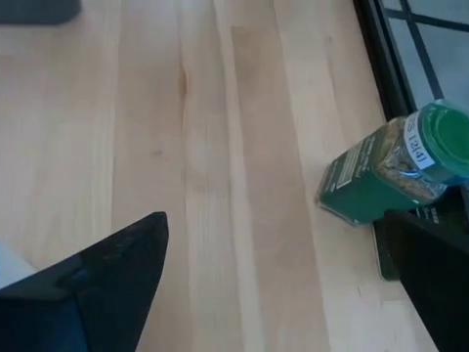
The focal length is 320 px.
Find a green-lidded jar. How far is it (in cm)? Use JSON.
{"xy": [424, 153], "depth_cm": 16.0}
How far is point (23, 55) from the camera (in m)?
0.22
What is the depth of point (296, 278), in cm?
22.4
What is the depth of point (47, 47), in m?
0.23
